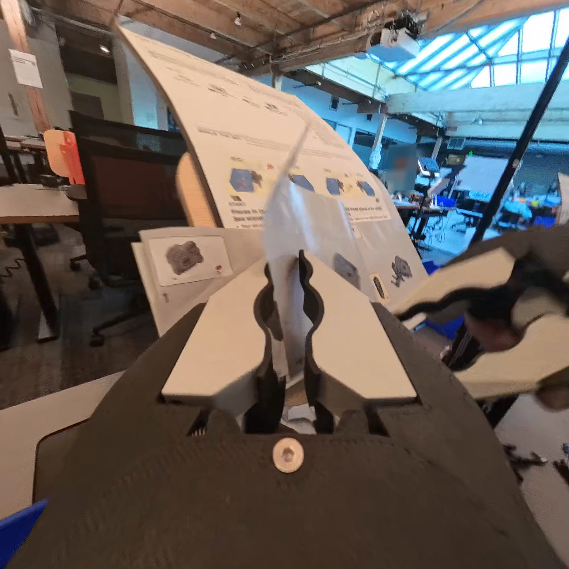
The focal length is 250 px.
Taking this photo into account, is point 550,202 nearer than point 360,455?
No

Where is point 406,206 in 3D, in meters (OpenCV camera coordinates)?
(1.338, -0.855, 2.724)

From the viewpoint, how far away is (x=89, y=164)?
865mm

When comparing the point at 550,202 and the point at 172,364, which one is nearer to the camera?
the point at 172,364

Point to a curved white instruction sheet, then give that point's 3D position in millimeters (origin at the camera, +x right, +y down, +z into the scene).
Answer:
(249, 119), at (-39, -187, 285)

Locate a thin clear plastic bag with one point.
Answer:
[290,213]

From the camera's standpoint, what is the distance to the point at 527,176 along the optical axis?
4.753 m

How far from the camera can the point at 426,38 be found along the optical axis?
138.35 inches

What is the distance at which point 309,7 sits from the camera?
3846 mm

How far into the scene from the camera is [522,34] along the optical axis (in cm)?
382.1

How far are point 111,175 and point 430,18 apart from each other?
16.246 ft

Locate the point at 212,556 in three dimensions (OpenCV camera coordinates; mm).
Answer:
(-11, 41, 39)

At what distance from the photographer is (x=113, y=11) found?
465.7cm

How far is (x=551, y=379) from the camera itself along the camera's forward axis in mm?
127

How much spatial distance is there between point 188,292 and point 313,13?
6.312 m

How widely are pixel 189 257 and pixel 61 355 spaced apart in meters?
1.583

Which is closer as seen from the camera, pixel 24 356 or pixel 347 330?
pixel 347 330

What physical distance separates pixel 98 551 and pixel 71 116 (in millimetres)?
1114

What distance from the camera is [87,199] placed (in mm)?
941
